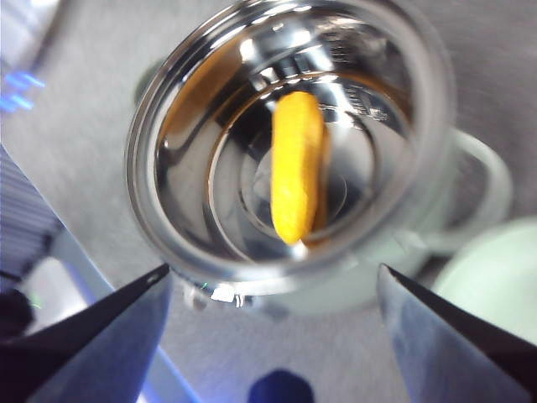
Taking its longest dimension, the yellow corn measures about 5.1 inches.
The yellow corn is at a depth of 11.5 inches.
